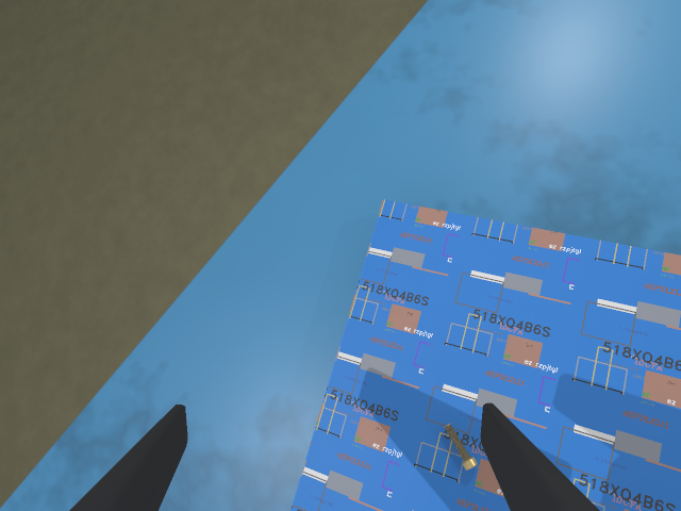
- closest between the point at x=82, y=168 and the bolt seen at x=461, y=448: bolt seen at x=461, y=448
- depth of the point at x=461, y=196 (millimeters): 272
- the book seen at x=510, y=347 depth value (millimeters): 224
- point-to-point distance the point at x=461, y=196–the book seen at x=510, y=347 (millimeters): 94
